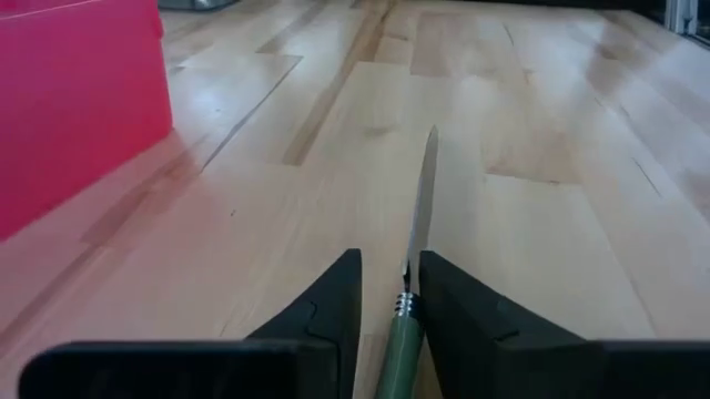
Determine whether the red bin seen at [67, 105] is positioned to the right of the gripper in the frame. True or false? False.
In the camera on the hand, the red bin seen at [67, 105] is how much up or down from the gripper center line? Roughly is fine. 44 millimetres up.
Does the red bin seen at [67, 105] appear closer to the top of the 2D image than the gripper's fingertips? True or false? True.
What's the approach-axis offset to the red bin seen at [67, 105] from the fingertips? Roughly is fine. Around 47 millimetres.
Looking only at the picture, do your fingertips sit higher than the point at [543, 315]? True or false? True.
